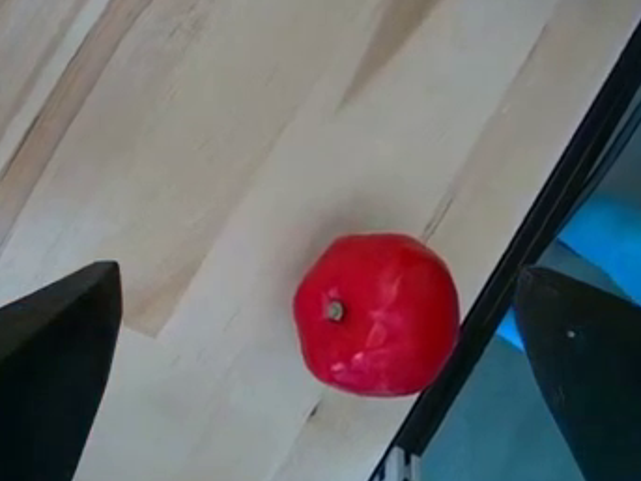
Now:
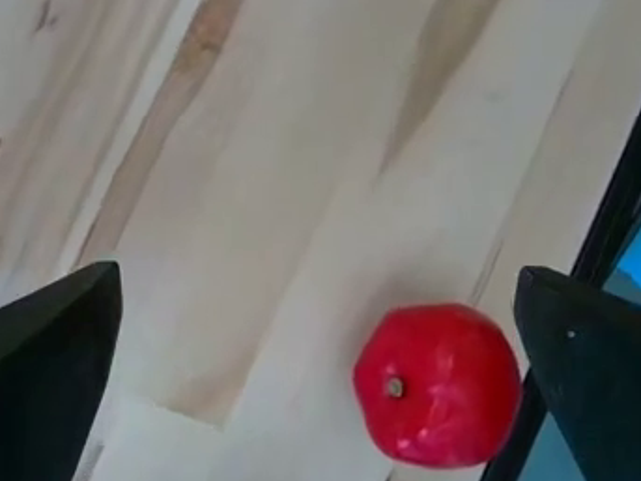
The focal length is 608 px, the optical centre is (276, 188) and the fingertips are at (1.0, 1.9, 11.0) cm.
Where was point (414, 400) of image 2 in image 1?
[353, 325]
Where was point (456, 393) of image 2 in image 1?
[396, 320]
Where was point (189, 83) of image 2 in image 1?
out of view
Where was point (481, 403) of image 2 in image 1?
[419, 332]
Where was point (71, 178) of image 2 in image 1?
[20, 60]
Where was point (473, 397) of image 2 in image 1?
[412, 326]
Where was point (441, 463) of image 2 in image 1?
[373, 389]
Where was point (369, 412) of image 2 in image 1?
[305, 333]
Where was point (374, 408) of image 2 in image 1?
[312, 330]
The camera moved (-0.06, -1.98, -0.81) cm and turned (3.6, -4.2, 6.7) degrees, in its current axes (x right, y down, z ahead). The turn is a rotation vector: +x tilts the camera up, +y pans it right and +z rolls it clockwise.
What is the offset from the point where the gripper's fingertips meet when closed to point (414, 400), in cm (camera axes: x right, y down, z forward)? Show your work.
In image 1: (353, 325)
Lens distortion: small
With the camera's turn undone = (353, 325) rotated by (-3.6, 4.2, -6.7) degrees = (419, 355)
Parallax in y = 355 - 400 = -45 px
Pixels from centre = 355 - 188 = 167 px
Depth = (focal length * move down - pixels from centre * move ahead) / parallax = (608 * (-1.98) - 167 * (-0.81)) / (-45) = (-1203.84 - (-135.27)) / (-45) = -1068.57 / (-45) = 23.7 cm
Right of the camera = (x - centre x) * depth / focal length = (414 - 276) * 23.7 / 608 = 5.4 cm
Down from the camera = (y - centre y) * depth / focal length = (400 - 188) * 23.7 / 608 = 8.3 cm
From the fingertips = (right, down, depth) - fingertips = (5.4, 8.3, 23.7) - (1.0, 1.9, 11.0) = (4.4, 6.4, 12.7) cm
Would the fingertips close on that exact spot? no
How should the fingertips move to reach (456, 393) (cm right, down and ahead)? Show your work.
In image 1: (396, 320)
Lens distortion: small
With the camera's turn undone = (396, 320) rotated by (-3.6, 4.2, -6.7) degrees = (463, 345)
Parallax in y = 345 - 393 = -48 px
Pixels from centre = 345 - 188 = 157 px
Depth = (focal length * move down - pixels from centre * move ahead) / parallax = (608 * (-1.98) - 157 * (-0.81)) / (-48) = (-1203.84 - (-127.17)) / (-48) = -1076.67 / (-48) = 22.4 cm
Right of the camera = (x - centre x) * depth / focal length = (456 - 276) * 22.4 / 608 = 6.6 cm
Down from the camera = (y - centre y) * depth / focal length = (393 - 188) * 22.4 / 608 = 7.6 cm
From the fingertips = (right, down, depth) - fingertips = (6.6, 7.6, 22.4) - (1.0, 1.9, 11.0) = (5.6, 5.7, 11.4) cm
Would the fingertips close on that exact spot? no
